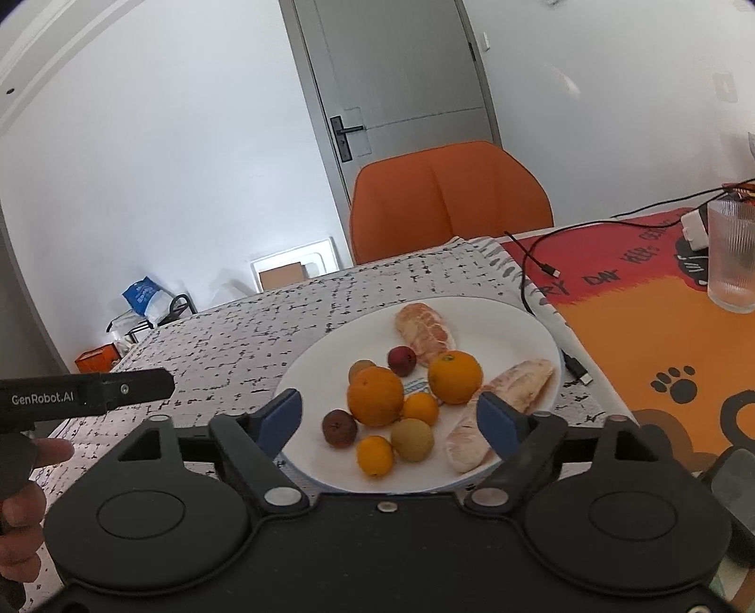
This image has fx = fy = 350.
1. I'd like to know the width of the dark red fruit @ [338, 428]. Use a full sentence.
The physical width of the dark red fruit @ [338, 428] comes out to 1.0 inches.
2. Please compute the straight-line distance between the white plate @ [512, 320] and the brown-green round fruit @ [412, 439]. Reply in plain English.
Straight-line distance, the white plate @ [512, 320] to the brown-green round fruit @ [412, 439]: 5.0 inches.
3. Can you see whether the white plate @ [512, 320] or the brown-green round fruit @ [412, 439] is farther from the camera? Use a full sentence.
Between the white plate @ [512, 320] and the brown-green round fruit @ [412, 439], the greater distance from the camera belongs to the white plate.
